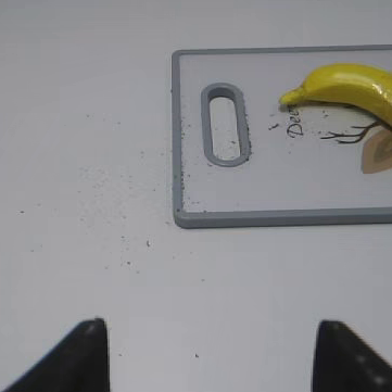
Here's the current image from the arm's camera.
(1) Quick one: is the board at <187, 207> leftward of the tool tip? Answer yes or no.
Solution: yes
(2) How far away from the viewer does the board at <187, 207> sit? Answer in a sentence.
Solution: The scene depth at the board at <187, 207> is 421 millimeters.
